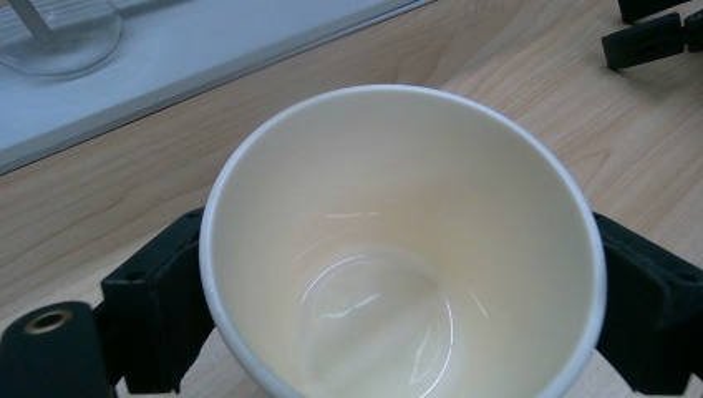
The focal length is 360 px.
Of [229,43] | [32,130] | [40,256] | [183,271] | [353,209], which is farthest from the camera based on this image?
[229,43]

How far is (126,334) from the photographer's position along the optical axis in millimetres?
65

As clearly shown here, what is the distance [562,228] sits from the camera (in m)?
0.08

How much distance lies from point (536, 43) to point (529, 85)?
53 mm

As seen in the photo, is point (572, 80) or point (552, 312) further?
point (572, 80)

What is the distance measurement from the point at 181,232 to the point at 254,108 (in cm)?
16.2

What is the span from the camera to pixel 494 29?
278 mm

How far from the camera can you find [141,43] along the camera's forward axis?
0.23 meters

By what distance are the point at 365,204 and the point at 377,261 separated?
0.99 inches

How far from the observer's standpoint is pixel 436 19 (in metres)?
0.28

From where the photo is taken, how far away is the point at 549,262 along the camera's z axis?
81mm

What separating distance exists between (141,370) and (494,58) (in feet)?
0.89

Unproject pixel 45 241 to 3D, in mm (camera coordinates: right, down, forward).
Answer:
(-146, 20, 170)

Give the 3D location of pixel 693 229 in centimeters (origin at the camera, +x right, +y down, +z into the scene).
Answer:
(17.0, 1.5, 17.8)

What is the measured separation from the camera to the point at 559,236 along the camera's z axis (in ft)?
0.26

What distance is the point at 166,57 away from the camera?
0.737ft

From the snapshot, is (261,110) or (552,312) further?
(261,110)

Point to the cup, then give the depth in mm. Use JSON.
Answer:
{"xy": [398, 231], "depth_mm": 122}
